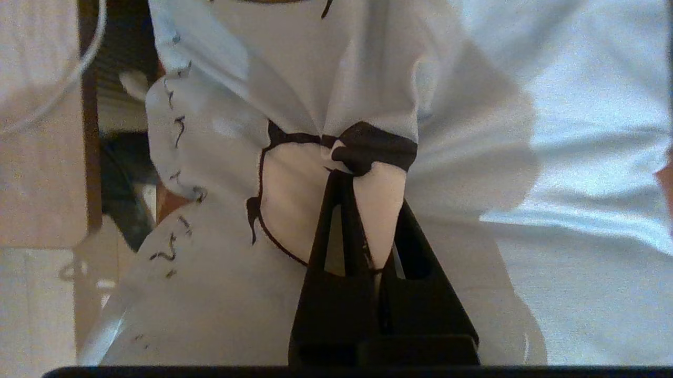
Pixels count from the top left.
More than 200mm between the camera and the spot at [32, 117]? yes
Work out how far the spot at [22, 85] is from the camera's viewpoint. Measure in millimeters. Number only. 260
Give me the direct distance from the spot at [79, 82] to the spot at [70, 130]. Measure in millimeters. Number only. 40
